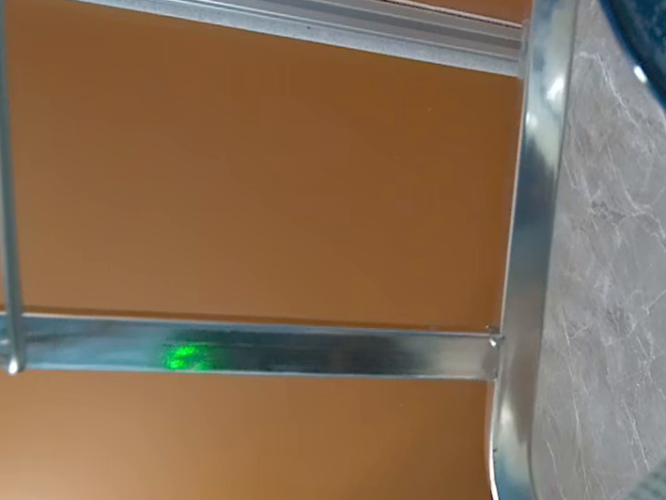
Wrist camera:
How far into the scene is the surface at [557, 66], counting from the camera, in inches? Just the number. 6.5
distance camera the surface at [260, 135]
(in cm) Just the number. 73.9
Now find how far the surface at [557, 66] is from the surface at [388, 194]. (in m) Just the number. 0.572
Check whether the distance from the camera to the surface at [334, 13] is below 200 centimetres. Yes
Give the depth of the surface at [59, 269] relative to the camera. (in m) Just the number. 0.743
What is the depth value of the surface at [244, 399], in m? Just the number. 0.738
